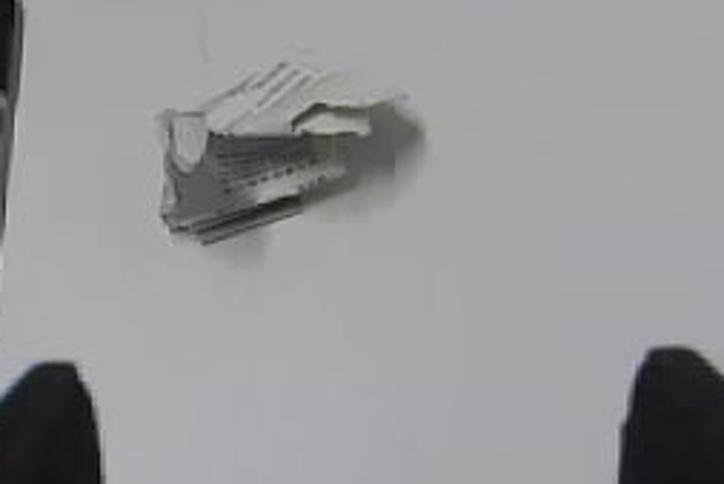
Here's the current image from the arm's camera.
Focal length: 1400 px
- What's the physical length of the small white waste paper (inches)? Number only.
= 2.7
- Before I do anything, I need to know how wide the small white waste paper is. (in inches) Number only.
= 1.6
